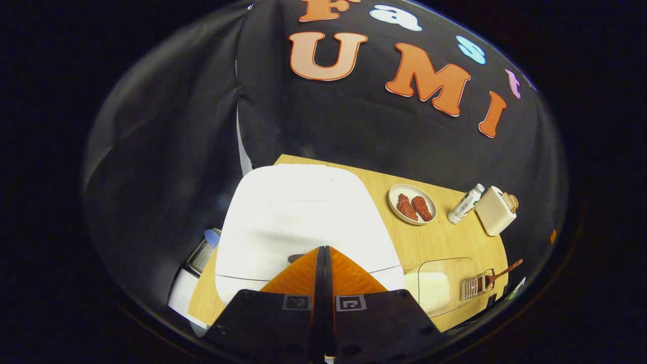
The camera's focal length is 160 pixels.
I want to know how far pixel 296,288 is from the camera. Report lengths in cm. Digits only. 7.9
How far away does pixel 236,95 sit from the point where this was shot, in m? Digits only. 0.624
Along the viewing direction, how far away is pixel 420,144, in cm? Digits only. 59.3
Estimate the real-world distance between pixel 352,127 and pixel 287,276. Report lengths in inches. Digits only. 26.1
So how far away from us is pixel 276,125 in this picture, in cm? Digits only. 75.8
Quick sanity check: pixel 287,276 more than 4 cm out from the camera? Yes.
